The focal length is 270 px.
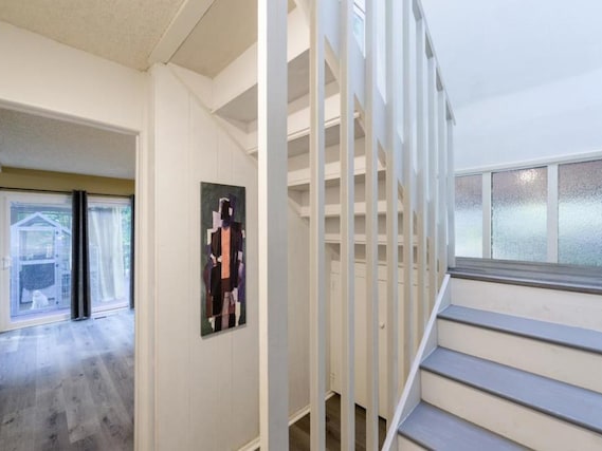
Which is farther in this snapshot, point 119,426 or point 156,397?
point 119,426

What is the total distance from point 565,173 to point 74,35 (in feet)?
10.4

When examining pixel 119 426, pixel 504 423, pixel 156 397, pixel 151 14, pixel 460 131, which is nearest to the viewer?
pixel 504 423

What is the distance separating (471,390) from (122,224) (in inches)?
224

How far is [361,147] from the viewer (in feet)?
5.30

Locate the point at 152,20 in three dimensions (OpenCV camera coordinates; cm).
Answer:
(-67, -93, 123)

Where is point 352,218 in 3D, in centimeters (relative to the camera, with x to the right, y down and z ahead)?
(15, -2, 82)

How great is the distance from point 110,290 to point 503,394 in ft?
19.0

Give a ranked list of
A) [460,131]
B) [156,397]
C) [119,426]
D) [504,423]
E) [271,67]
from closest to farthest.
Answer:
[271,67], [504,423], [156,397], [119,426], [460,131]

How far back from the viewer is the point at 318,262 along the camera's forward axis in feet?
2.46

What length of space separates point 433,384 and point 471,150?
2123 millimetres

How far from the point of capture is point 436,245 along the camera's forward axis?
138 centimetres

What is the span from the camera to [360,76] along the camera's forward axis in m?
0.96

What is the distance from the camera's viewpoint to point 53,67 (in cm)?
133

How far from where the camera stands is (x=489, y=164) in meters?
2.37

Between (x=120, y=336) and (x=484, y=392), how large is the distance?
441 cm

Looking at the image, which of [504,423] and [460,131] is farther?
[460,131]

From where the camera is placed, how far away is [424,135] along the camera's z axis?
1289 millimetres

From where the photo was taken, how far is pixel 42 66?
131cm

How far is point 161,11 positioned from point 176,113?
51cm

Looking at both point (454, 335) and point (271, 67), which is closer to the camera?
point (271, 67)

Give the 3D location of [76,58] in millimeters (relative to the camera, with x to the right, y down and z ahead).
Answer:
(-1168, -869, 1397)

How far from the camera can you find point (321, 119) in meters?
0.76
